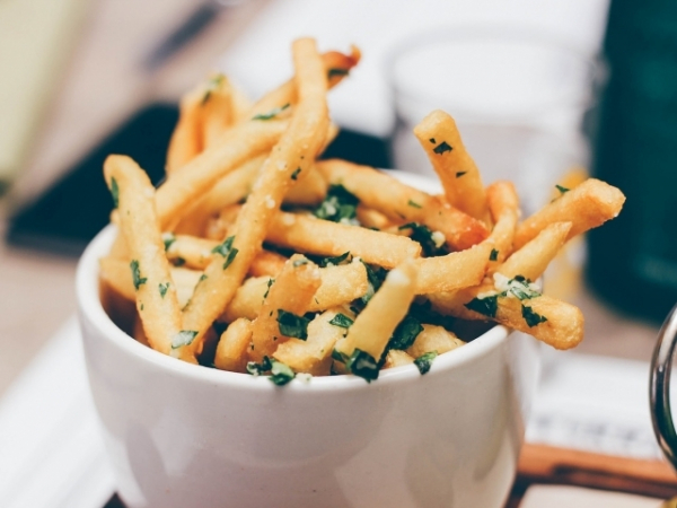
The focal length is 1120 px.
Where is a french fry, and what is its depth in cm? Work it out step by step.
Position in the image: (265, 190)
Edges: (198, 341), (322, 63)
Size in pixels = √((322 − 198)² + (341 − 63)²) = 304 px
Actual size ≈ 6.9 cm
Depth = focal length × actual size / size in pixels = 1120 × 6.9 / 304 = 25.4 cm
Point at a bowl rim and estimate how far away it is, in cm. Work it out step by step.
Position in the image: (248, 381)
Edges: (79, 313), (489, 353)
Size in pixels = √((489 − 79)² + (353 − 313)²) = 412 px
Actual size ≈ 8.9 cm
Depth = focal length × actual size / size in pixels = 1120 × 8.9 / 412 = 24.2 cm
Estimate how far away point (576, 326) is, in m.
0.240
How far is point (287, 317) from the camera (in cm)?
23.2
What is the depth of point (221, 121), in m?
0.298
